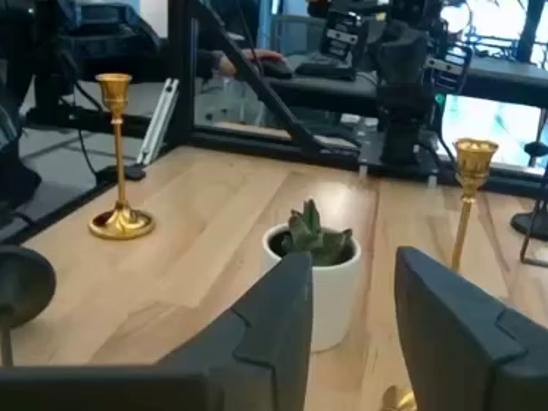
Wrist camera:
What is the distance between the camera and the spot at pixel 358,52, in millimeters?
590 millimeters.
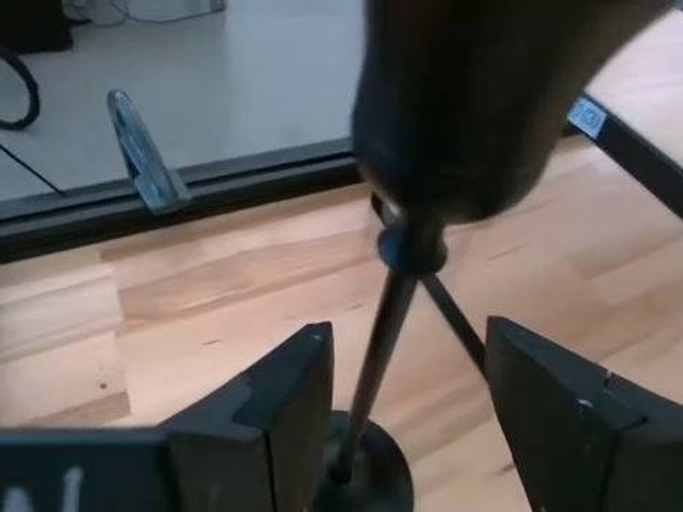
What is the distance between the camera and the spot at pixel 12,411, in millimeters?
204 millimeters.
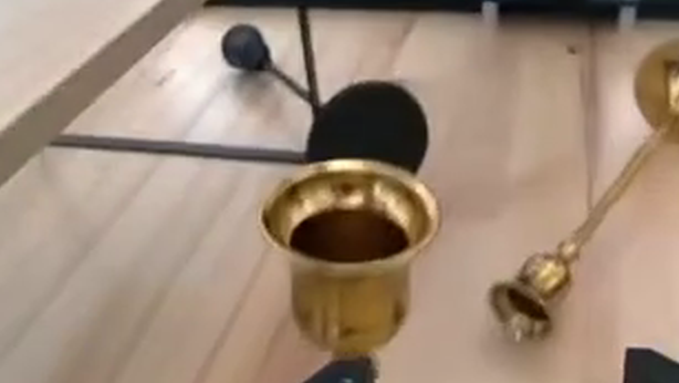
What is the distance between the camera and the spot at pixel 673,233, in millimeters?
348 millimeters.
